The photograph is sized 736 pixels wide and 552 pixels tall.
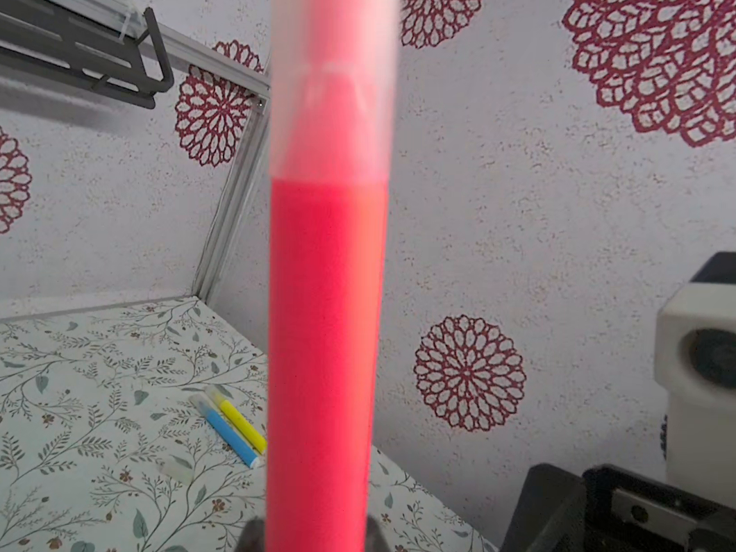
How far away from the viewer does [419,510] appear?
67.3cm

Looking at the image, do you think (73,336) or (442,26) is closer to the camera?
(73,336)

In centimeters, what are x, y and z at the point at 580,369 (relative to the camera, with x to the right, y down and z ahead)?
(28.6, 12.0, 67.8)

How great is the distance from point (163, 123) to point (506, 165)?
529mm

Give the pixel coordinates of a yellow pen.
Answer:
(240, 420)

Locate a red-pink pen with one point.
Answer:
[321,333]

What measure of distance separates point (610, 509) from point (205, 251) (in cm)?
86.6

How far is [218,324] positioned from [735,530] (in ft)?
2.643

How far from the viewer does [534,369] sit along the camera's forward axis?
27.79 inches

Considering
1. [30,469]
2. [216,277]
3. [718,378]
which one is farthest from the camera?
[216,277]

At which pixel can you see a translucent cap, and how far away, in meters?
(337, 8), 0.050 meters

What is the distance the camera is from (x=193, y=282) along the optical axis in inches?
37.13

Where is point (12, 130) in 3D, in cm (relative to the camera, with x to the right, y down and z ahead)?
(-44.7, -17.1, 53.9)

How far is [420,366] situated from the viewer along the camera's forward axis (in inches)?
30.76

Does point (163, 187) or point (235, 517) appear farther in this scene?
point (163, 187)

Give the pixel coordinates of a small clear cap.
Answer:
[178,466]

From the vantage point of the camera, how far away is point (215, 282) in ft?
3.121

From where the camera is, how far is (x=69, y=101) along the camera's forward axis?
58.3cm

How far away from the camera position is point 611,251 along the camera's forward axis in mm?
649

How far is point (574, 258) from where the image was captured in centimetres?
67.0

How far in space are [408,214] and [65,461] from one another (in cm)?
56.5
